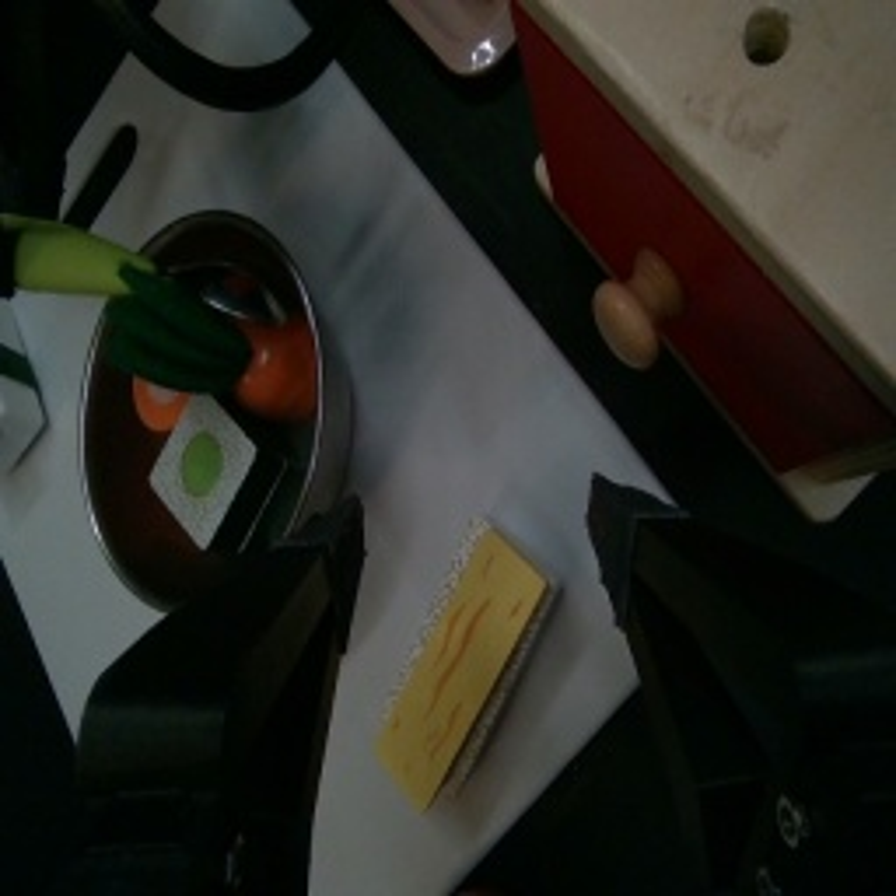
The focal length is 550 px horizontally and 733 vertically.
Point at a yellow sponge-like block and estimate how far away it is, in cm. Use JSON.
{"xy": [488, 614], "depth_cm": 18.5}
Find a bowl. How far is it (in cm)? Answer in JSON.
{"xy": [152, 551], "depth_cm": 22.2}
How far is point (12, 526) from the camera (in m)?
0.294
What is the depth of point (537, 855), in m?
0.200
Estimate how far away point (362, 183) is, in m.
0.250
